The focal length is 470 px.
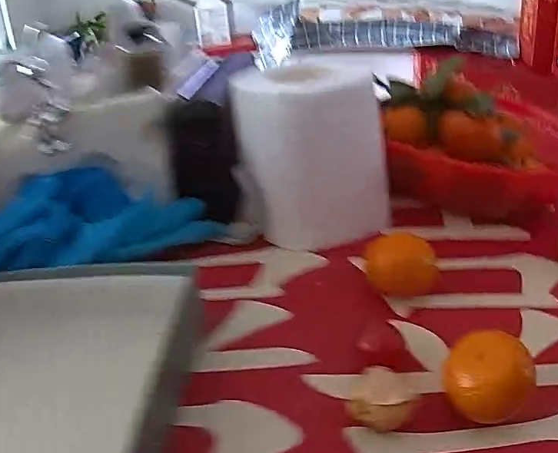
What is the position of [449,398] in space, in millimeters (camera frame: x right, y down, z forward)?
(72, 71, 180)

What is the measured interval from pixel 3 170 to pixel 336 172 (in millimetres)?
228

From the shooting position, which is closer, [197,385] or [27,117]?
[197,385]

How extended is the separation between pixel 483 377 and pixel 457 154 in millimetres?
168

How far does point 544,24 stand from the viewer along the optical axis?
1256mm

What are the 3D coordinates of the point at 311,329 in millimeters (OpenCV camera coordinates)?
(16, 50, 226)

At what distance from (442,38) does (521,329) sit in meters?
1.449

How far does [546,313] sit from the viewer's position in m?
0.217

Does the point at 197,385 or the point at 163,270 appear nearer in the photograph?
the point at 197,385

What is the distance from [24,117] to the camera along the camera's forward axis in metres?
0.277

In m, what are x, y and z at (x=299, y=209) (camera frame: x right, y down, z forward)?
(0.011, -0.010, 0.269)

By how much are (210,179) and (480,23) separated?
1474 millimetres

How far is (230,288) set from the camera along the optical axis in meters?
0.262

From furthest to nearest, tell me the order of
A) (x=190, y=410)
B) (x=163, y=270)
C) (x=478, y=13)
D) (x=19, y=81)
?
1. (x=478, y=13)
2. (x=19, y=81)
3. (x=163, y=270)
4. (x=190, y=410)

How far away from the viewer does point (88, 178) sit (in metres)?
0.289

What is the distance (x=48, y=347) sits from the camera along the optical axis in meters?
0.234

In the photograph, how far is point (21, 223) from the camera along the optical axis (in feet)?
0.908

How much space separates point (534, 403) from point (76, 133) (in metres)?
0.295

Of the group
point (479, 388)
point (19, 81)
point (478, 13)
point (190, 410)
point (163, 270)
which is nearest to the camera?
point (479, 388)

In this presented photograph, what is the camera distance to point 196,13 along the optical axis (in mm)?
1636

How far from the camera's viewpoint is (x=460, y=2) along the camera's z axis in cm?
158.4

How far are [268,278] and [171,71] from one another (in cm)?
16.2
